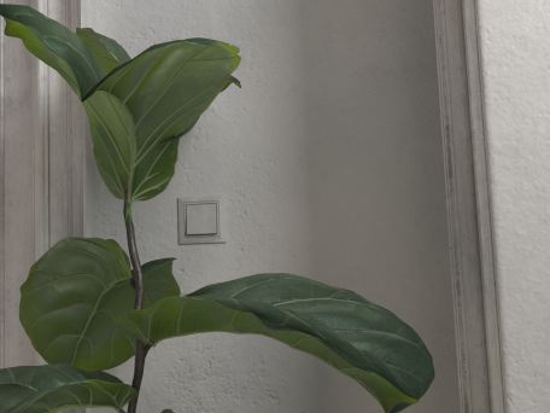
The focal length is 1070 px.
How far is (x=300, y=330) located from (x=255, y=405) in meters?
0.59

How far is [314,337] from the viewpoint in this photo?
1196 millimetres

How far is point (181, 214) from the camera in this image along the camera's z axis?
5.92 feet

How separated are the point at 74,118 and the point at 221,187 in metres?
0.28

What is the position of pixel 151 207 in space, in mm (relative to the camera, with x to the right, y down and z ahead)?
(-211, 1, 1816)

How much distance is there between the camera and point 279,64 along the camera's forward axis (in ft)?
5.99

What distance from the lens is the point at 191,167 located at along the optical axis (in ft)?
5.97

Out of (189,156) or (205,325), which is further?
(189,156)

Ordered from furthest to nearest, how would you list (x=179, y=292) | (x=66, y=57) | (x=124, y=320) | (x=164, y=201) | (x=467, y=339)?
(x=164, y=201), (x=179, y=292), (x=467, y=339), (x=124, y=320), (x=66, y=57)

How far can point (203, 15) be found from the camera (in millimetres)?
1847

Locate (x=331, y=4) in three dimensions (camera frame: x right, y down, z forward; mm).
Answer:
(94, -343, 1830)

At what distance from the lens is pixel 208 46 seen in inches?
46.7

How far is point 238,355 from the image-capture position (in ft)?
5.83

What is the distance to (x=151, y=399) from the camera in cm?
178

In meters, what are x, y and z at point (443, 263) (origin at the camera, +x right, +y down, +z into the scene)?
(0.27, 0.09, 1.77)

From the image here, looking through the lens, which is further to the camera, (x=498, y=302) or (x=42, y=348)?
(x=42, y=348)

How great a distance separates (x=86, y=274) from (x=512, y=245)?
1.99ft

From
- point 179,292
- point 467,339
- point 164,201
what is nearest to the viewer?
point 467,339

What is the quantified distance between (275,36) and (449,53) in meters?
0.39

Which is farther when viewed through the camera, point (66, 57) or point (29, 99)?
point (29, 99)

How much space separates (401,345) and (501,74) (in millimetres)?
377

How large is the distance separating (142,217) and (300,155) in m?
0.29

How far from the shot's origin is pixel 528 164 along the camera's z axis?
4.62 ft
